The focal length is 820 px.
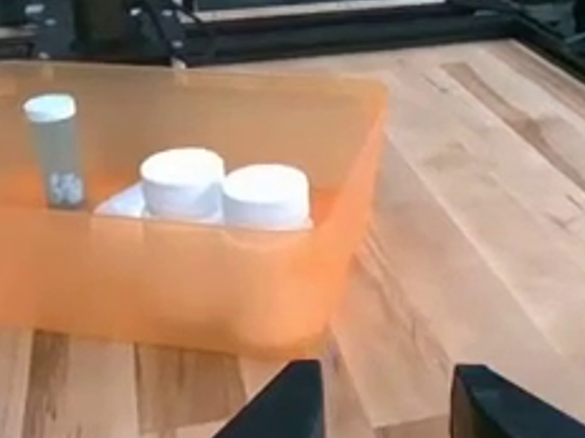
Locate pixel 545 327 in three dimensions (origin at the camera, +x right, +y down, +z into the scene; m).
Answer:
(0.113, 0.049, 0.362)

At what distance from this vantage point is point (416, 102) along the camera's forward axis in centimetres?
62.4

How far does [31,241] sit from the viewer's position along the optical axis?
0.341 meters

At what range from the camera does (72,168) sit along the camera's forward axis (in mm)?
476

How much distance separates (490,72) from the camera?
679mm

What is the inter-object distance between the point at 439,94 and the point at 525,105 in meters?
0.065

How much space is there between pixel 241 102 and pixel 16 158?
15.3 centimetres

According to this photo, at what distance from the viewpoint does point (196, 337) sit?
1.155 ft

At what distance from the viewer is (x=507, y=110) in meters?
0.601

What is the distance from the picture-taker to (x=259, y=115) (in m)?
0.488

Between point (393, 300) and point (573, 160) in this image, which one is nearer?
point (393, 300)

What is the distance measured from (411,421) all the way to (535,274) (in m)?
0.127

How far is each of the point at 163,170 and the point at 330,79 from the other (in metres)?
0.152

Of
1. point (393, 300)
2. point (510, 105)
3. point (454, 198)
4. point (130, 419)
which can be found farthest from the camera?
point (510, 105)

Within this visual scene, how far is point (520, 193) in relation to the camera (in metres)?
0.482

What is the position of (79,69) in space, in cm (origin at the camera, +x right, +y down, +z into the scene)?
(-12.8, -9.0, 50.8)

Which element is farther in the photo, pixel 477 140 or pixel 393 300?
pixel 477 140

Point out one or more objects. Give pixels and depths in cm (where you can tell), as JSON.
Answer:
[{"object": "basket", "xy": [67, 264], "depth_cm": 34.4}, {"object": "upright clear bottle", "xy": [49, 148]}]
